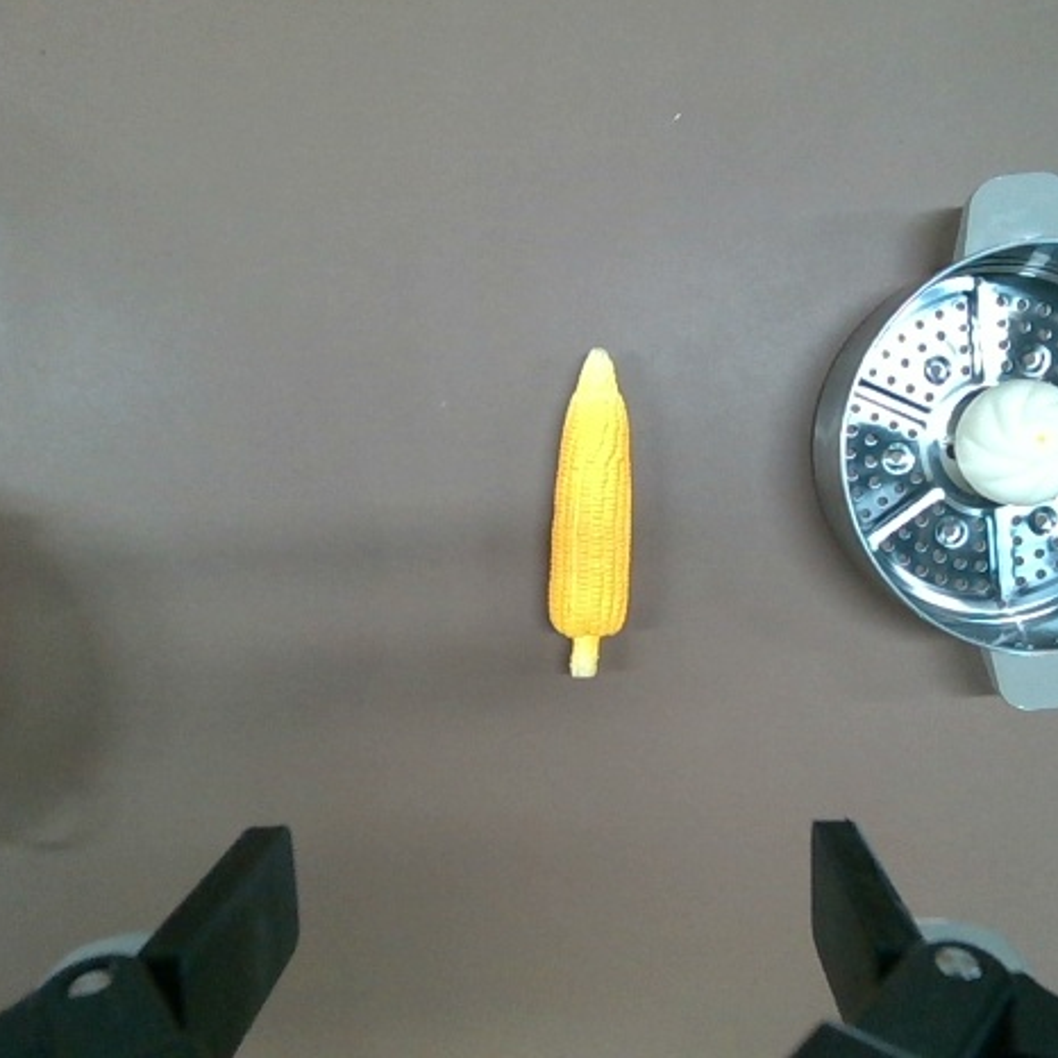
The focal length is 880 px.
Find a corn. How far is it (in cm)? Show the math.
Position in the image: (595, 489)
Opposite edges: (583, 677), (601, 351)
Apparent size = √((601 − 583)² + (677 − 351)²) = 326 px
Physical size ≈ 20.8 cm
Depth = focal length × physical size ÷ apparent size = 880 × 20.8 ÷ 326 = 56.1 cm
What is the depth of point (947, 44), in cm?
54.0
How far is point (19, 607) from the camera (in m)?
0.59
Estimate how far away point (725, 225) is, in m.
0.56
